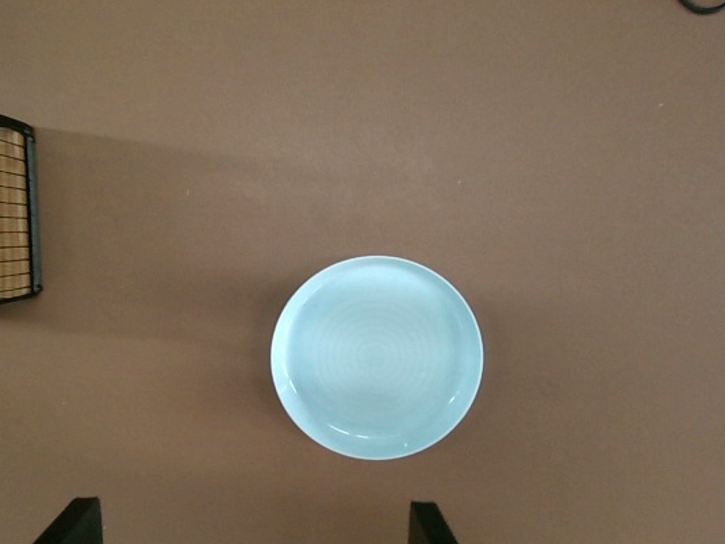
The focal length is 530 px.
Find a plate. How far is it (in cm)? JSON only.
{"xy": [378, 352], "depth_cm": 47.4}
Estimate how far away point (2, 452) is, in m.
0.541
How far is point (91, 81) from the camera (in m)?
0.457
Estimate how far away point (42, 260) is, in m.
0.494
